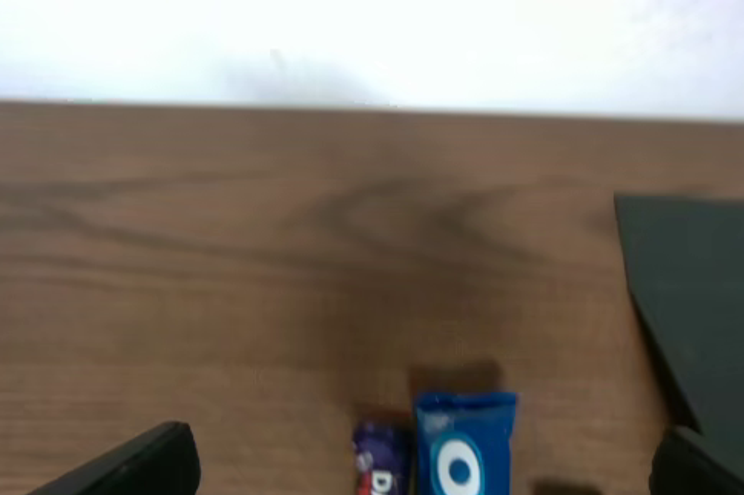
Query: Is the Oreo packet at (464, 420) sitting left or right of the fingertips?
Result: right
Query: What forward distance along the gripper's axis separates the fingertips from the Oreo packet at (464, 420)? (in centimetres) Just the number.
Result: 13
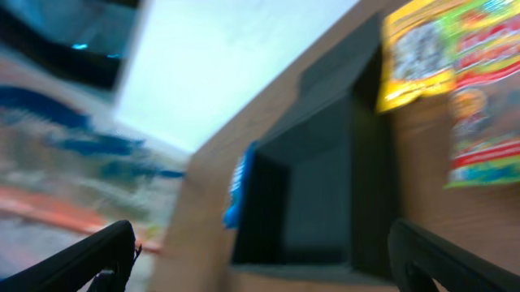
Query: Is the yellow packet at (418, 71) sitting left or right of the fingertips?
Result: right
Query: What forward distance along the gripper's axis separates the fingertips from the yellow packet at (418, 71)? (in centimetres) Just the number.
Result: 22
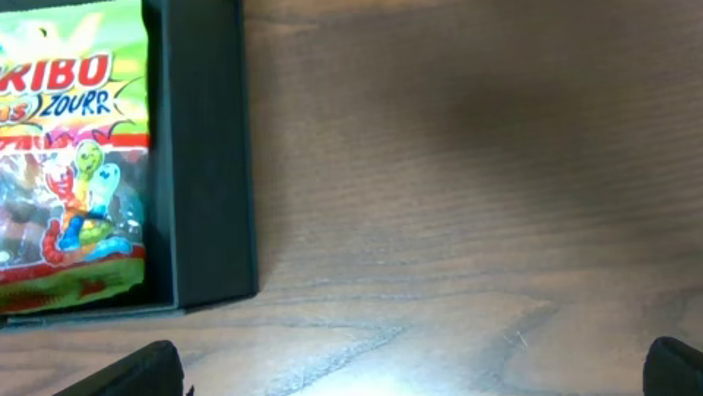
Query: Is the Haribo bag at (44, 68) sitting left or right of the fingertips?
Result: left
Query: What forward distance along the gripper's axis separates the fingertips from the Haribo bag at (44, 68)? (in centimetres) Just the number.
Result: 21
